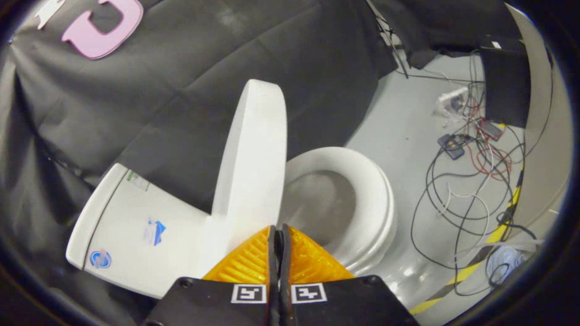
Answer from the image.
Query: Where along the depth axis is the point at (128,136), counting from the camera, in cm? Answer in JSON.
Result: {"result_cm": 51.7}
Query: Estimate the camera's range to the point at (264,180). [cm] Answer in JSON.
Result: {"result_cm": 14.4}
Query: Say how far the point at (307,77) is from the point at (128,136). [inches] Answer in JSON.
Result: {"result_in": 27.1}
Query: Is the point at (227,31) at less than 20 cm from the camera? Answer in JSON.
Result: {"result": false}
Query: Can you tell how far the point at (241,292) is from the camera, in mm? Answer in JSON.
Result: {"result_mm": 64}
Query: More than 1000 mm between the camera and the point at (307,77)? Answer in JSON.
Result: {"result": false}
